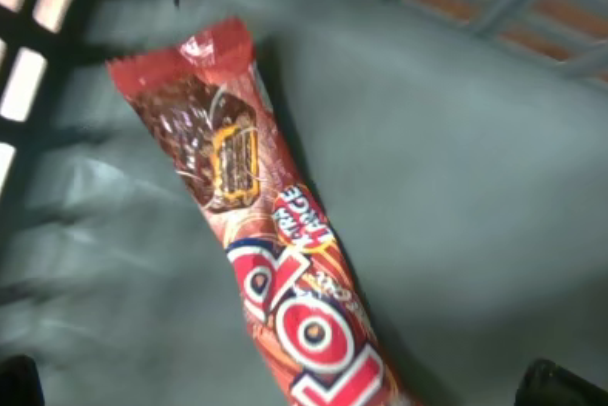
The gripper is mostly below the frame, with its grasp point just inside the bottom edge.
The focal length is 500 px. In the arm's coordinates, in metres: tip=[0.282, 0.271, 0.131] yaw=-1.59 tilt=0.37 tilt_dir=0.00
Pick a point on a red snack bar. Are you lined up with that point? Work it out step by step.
Red snack bar: at (187, 85)
Spot straight below the gripper: (274, 281)
Error right in the picture ~ -0.030 m
Error up in the picture ~ 0.069 m
Picture right, in the arm's axes = (cos(yaw), sin(yaw)) = (cos(-1.59), sin(-1.59)) = (-0.019, -1.000)
Picture up, in the arm's axes = (-sin(yaw), cos(yaw)) = (1.000, -0.019)
Move = error right * picture right + error up * picture up = -0.030 * (-0.019, -1.000) + 0.069 * (1.000, -0.019) = (0.070, 0.029) m
Goal = tip + move = (0.282, 0.271) + (0.070, 0.029) = (0.352, 0.300) m
Length of the move = sqrt(0.070**2 + 0.029**2) = 0.076 m
Lined up (within 0.02 m)? 0.076 >= 0.02, so no
